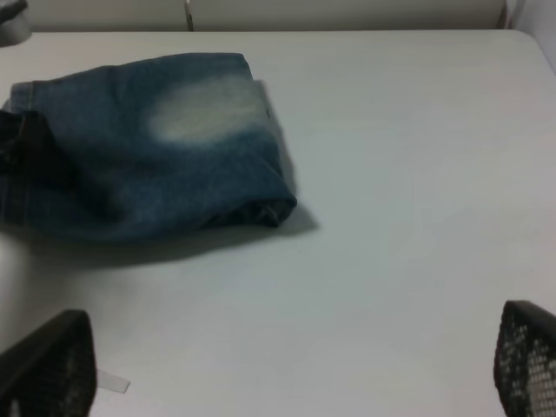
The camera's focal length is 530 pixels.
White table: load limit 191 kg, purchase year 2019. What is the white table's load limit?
The white table's load limit is 191 kg.

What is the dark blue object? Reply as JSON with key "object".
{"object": "folded denim garment"}

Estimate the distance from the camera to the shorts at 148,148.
Approximately 49.5 cm.

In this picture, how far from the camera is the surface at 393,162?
Approximately 52.5 cm.

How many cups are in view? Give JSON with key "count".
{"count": 0}

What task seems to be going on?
Folding clothes

